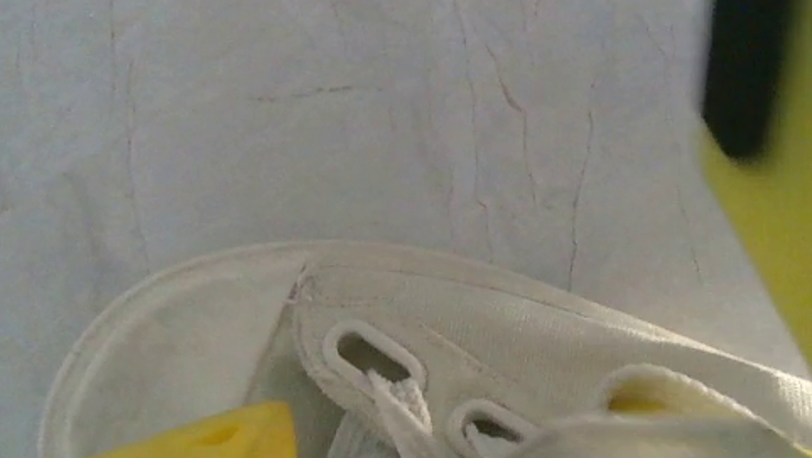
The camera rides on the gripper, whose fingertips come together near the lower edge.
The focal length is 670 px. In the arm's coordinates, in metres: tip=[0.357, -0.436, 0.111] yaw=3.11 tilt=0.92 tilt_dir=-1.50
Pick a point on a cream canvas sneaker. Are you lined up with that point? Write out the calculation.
Cream canvas sneaker: pixel (451, 384)
Where the gripper would land, going straight down: (464, 455)
Error right in the image ≈ -0.003 m
Error up in the image ≈ 0.015 m
Image right, in the arm's axes = (cos(yaw), sin(yaw)) = (cos(3.11), sin(3.11)) = (-1.000, 0.032)
Image up, in the arm's axes = (-sin(yaw), cos(yaw)) = (-0.032, -1.000)
Move = error right × image right + error up × image up = -0.003 × (-1.000, 0.032) + 0.015 × (-0.032, -1.000) = (0.003, -0.015) m
Target = tip + move = (0.357, -0.436) + (0.003, -0.015) = (0.360, -0.451) m
Distance to move = √(0.003² + (-0.015)²) = 0.015 m
Lined up (within 0.02 m)? 0.015 < 0.02, so yes
